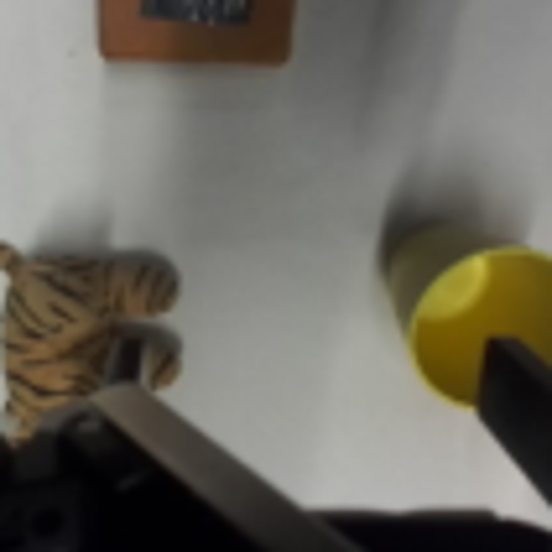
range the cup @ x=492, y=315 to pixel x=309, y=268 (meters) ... 0.102
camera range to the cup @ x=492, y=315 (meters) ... 0.365
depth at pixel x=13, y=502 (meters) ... 0.097
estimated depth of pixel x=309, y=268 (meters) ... 0.361
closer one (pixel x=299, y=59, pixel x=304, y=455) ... pixel x=299, y=59
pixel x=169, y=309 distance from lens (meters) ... 0.359
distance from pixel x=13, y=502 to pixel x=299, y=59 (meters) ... 0.278
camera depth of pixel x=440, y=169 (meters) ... 0.353
